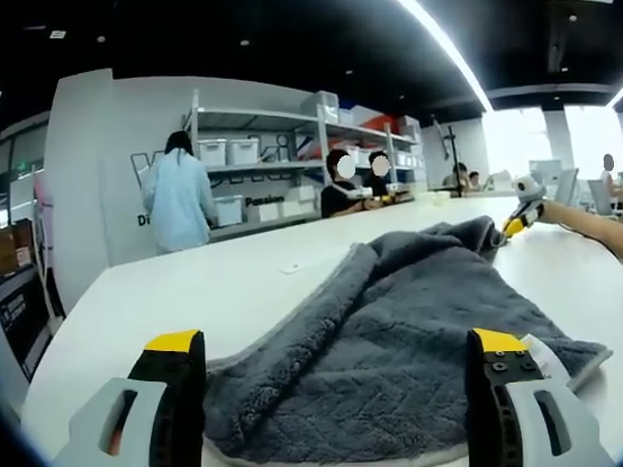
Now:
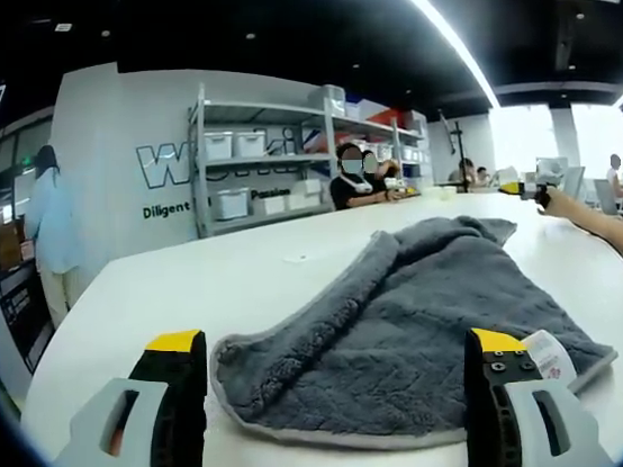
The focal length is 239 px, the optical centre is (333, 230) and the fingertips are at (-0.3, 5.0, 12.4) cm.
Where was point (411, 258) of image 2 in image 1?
[387, 269]
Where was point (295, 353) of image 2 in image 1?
[271, 382]
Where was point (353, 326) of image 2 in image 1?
[331, 346]
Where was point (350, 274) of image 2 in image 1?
[325, 289]
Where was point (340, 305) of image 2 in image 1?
[316, 326]
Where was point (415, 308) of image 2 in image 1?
[393, 321]
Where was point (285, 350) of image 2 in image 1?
[260, 378]
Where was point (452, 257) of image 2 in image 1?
[430, 267]
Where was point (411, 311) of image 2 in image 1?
[388, 324]
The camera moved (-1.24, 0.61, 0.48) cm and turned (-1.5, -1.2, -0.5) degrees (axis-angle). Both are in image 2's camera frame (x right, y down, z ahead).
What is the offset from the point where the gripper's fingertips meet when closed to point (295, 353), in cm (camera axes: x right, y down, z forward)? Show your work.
In image 1: (271, 382)
Lens distortion: too large to triangulate
Depth ≈ 14.3 cm
Right of the camera ≈ -2.6 cm
Down from the camera ≈ 8.2 cm
Offset = (right, down, depth) − fingertips = (-2.6, 8.2, 14.3) − (-0.3, 5.0, 12.4) = (-2.3, 3.2, 1.9) cm
Is that point where the fingertips would close? no
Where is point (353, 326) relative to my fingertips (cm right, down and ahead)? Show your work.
In image 1: (331, 346)
Lens distortion: too large to triangulate
Depth ≈ 19.4 cm
Right of the camera ≈ 1.7 cm
Down from the camera ≈ 8.3 cm
Offset = (right, down, depth) − fingertips = (1.7, 8.3, 19.4) − (-0.3, 5.0, 12.4) = (2.0, 3.3, 7.0) cm
Is that point where the fingertips would close? no
